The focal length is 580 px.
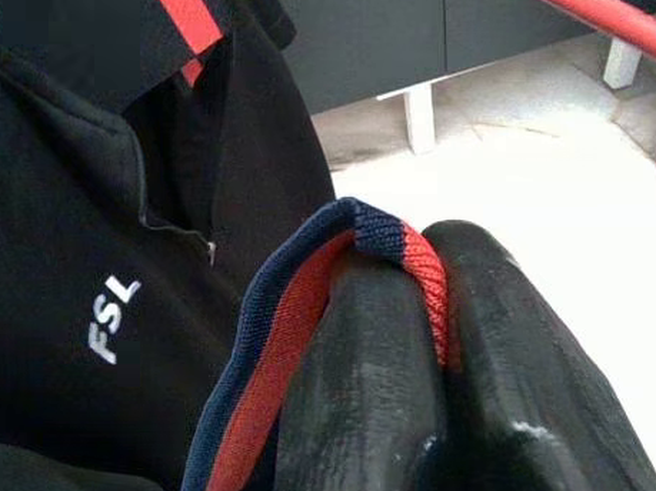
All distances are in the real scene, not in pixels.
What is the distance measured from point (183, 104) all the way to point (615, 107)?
0.981 m

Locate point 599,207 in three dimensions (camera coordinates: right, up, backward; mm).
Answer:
(430, 60, -924)

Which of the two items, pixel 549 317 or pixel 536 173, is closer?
pixel 549 317

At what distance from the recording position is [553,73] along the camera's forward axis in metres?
1.120

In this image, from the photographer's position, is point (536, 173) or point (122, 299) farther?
point (536, 173)

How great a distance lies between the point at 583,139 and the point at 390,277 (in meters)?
1.051

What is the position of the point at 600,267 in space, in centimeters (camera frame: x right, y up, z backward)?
(40.3, -3.2, -86.2)

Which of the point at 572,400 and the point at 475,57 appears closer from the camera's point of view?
the point at 572,400

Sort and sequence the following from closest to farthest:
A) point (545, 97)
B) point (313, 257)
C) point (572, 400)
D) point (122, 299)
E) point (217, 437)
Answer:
point (572, 400), point (313, 257), point (217, 437), point (122, 299), point (545, 97)

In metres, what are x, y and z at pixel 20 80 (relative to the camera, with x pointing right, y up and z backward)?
(-0.095, 0.051, -0.179)

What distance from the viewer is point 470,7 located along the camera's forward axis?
2.547 feet

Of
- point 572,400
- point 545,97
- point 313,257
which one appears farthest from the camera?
point 545,97

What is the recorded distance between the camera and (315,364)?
63 mm

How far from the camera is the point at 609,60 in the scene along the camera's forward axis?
105.0 centimetres

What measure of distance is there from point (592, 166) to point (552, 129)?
0.106m

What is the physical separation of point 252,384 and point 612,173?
3.252 feet

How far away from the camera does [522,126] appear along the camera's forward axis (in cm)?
105.3

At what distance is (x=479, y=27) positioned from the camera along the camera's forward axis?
0.803 m

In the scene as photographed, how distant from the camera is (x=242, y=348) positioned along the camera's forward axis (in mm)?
98

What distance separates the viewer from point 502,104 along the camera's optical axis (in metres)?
1.095

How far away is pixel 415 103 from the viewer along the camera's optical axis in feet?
3.186

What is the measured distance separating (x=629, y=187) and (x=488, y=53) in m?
0.327

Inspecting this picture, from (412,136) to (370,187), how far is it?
0.117 m
